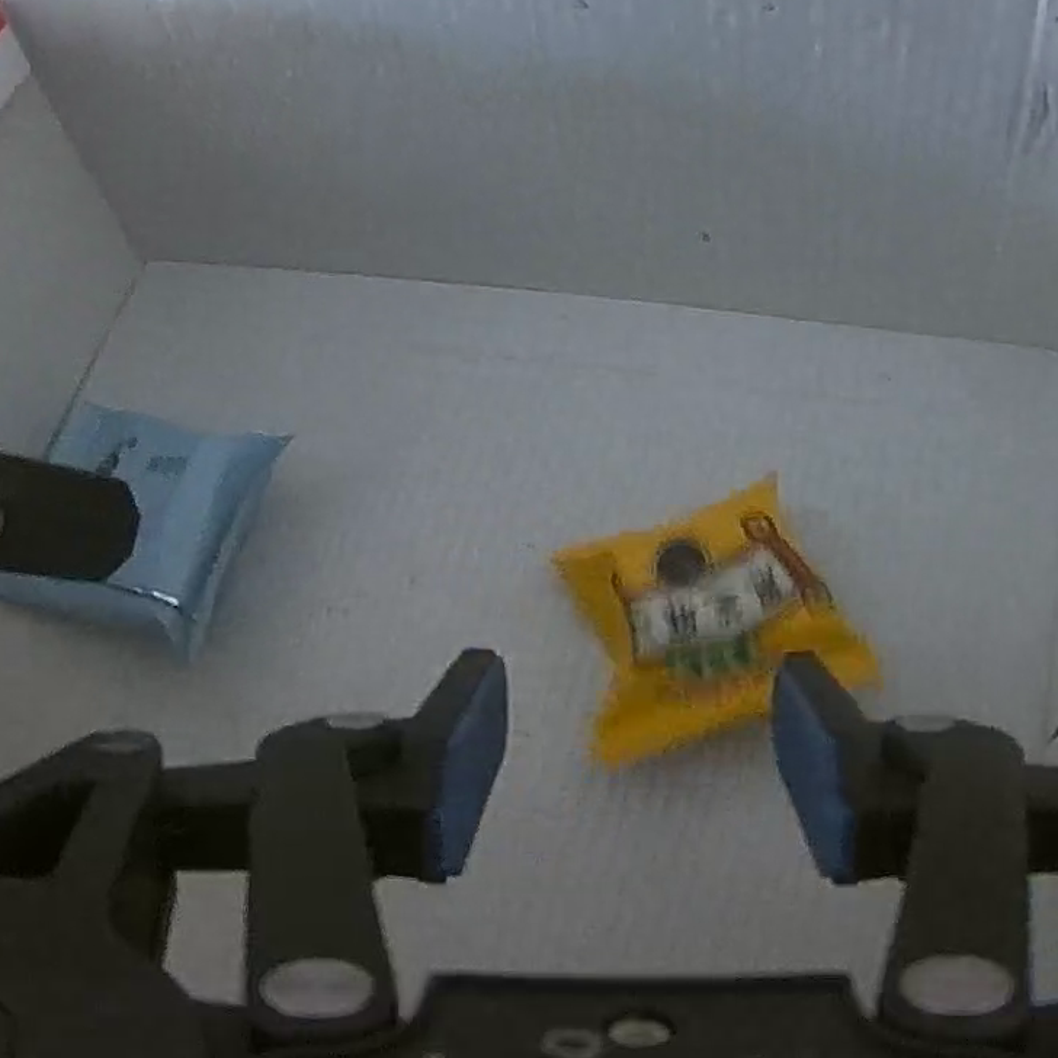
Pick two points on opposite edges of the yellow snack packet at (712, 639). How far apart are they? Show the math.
Real size ≈ 4.3 cm
Opposite edges: (673, 522), (741, 723)
Size in the image = √((741 - 673)² + (723 - 522)²) = 212 px
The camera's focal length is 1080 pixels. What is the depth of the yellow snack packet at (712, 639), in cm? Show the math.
Depth = focal length × real size / size in the image = 1080 × 4.3 / 212 = 21.9 cm
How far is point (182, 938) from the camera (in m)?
0.201
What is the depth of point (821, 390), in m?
0.260
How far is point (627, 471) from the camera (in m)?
0.255
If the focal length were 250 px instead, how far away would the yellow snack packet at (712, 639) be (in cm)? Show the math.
Depth = focal length × real size / size in the image = 250 × 4.3 / 212 = 5.1 cm
